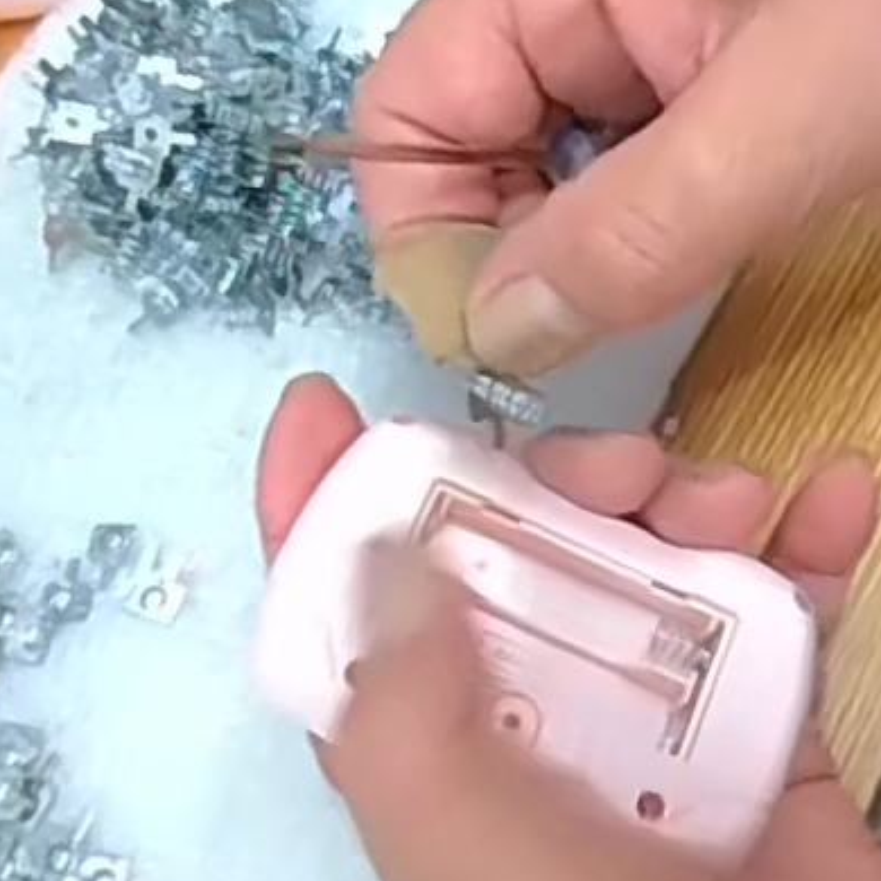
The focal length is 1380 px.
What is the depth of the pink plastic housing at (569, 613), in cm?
21.7
